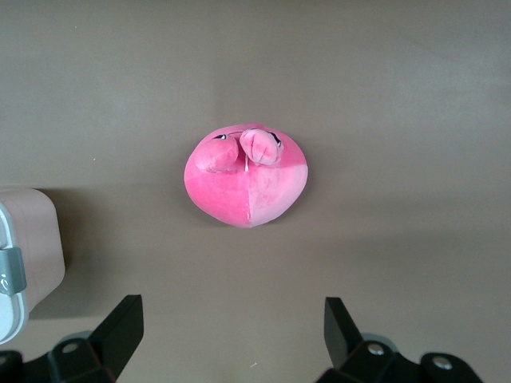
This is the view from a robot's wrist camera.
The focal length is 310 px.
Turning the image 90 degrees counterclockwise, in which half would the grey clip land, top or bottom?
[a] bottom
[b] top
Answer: [a] bottom
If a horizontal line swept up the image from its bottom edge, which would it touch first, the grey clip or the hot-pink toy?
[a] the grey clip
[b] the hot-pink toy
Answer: [a] the grey clip
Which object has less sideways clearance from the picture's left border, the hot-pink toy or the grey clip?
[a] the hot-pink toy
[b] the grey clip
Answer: [b] the grey clip
